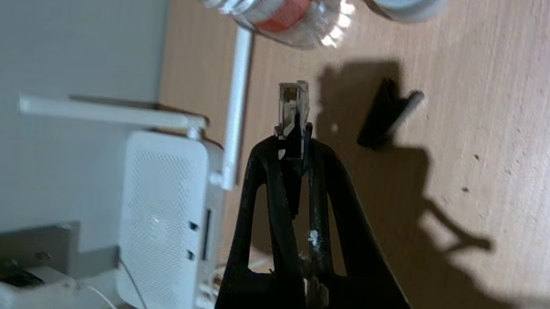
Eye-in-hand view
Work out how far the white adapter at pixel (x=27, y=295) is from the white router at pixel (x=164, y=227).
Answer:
Close to 15.8 cm.
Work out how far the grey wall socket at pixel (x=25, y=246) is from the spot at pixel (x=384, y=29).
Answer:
Close to 38.2 cm.
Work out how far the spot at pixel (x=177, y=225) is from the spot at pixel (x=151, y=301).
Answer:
Close to 10.8 cm.
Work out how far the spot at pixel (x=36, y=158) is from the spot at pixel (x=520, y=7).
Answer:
Close to 42.6 cm.
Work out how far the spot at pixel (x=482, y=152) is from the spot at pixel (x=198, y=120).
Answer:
Close to 28.4 cm.
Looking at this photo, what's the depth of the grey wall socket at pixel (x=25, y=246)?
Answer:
Close to 35.6 cm.
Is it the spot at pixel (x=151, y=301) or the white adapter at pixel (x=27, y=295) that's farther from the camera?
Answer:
The spot at pixel (x=151, y=301) is farther.
